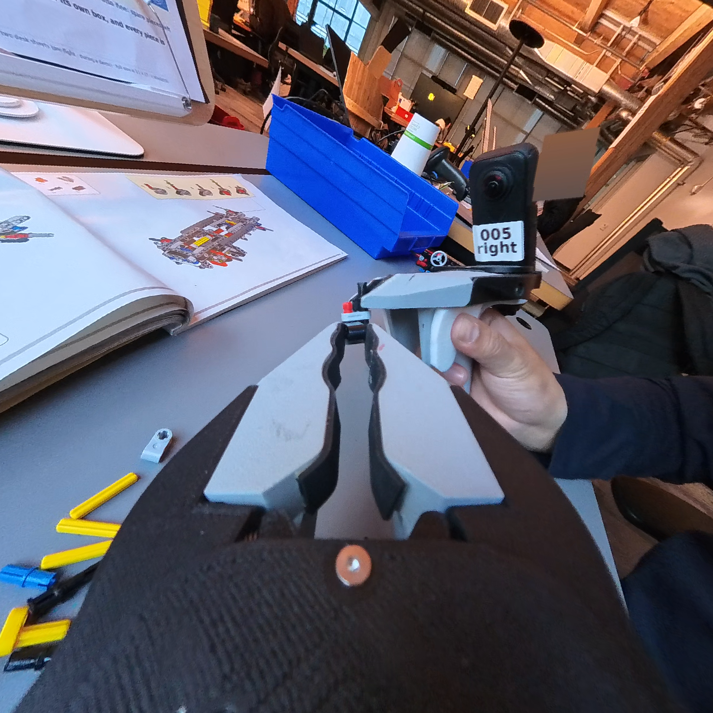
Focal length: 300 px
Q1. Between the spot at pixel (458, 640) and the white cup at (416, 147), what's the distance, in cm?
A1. 76.7cm.

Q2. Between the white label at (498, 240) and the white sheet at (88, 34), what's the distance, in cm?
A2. 36.6cm.

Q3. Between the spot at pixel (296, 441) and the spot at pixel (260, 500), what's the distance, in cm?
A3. 1.7cm.

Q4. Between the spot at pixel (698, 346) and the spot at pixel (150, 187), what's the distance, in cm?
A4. 134.2cm.

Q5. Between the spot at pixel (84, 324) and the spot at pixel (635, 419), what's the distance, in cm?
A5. 37.4cm.

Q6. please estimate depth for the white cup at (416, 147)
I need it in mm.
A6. 630mm.

